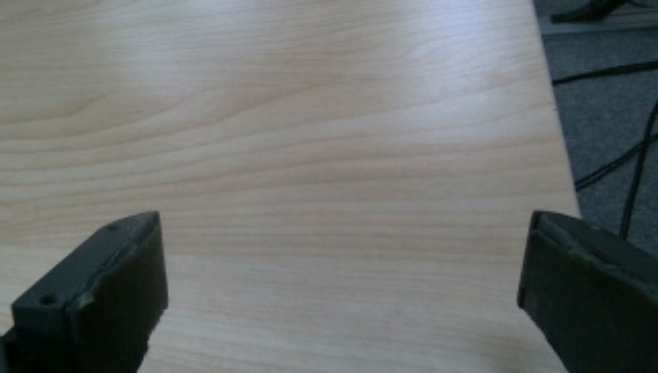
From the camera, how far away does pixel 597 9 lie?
1343 mm

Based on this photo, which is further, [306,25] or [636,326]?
[306,25]

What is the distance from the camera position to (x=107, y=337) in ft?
0.223

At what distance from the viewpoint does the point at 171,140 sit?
0.185 m

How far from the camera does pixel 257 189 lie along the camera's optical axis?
160 millimetres

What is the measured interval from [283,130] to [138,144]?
2.52 inches

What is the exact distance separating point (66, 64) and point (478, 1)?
8.48 inches

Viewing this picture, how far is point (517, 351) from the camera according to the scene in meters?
0.112

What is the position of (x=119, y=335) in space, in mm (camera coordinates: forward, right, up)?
(72, -35, -25)

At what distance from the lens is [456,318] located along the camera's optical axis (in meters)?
0.119

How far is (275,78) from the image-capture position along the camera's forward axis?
0.656 feet

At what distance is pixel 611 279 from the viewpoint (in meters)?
0.070

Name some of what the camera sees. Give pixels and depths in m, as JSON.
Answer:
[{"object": "table", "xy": [283, 97], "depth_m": 0.191}]

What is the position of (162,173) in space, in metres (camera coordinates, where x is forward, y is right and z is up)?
(0.173, -0.065, 0.005)

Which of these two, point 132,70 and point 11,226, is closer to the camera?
point 11,226

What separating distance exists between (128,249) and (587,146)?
119.2 centimetres

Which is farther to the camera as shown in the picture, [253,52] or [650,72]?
[650,72]

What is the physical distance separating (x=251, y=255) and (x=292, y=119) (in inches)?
2.49
